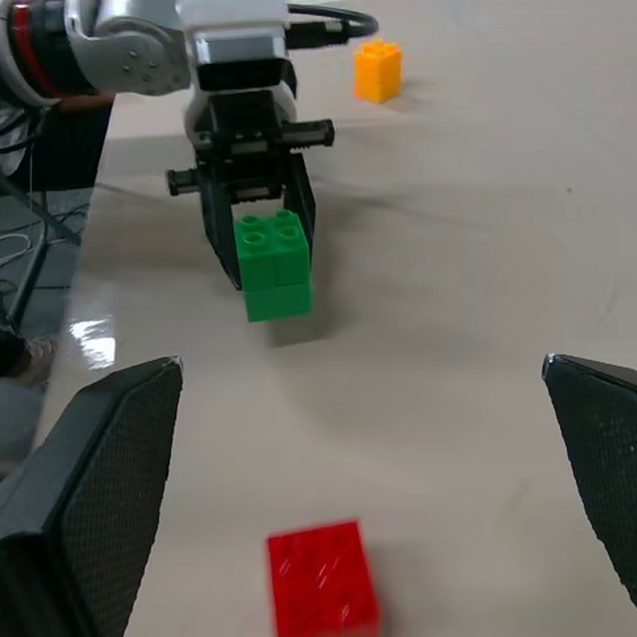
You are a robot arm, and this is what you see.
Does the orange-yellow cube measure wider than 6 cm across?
Nope
